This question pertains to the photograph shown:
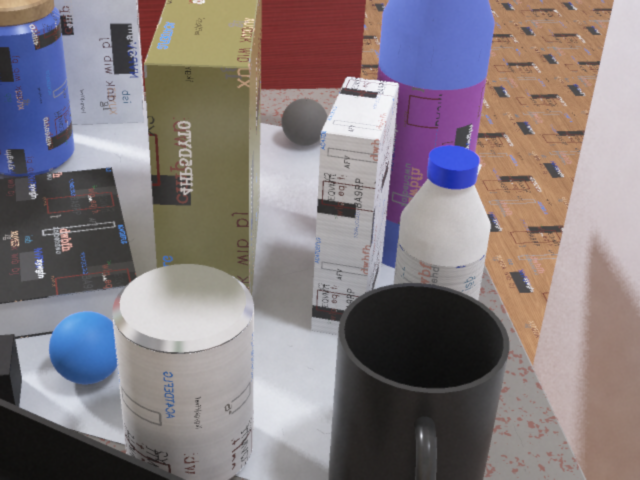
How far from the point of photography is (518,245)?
239.0 cm

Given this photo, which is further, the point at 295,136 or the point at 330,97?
the point at 330,97

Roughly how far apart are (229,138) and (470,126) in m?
0.188

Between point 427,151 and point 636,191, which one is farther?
point 636,191

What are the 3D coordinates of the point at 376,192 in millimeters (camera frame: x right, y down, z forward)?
(35, -30, 597)

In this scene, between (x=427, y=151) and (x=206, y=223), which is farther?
(x=427, y=151)

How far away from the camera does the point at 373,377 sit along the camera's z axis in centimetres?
46.3

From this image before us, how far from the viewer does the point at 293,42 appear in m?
1.245

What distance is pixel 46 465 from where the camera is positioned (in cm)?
51.9

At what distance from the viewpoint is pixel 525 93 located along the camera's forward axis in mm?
3135

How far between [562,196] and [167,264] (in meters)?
2.122

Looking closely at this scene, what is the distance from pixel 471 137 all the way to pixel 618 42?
0.387 metres

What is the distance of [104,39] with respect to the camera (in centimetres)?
85.2

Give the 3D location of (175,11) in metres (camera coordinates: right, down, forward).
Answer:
(-0.092, -0.146, 0.610)

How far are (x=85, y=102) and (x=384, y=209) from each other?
353 mm

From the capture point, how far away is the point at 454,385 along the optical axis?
1.814 ft

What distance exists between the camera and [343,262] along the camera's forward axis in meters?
0.622
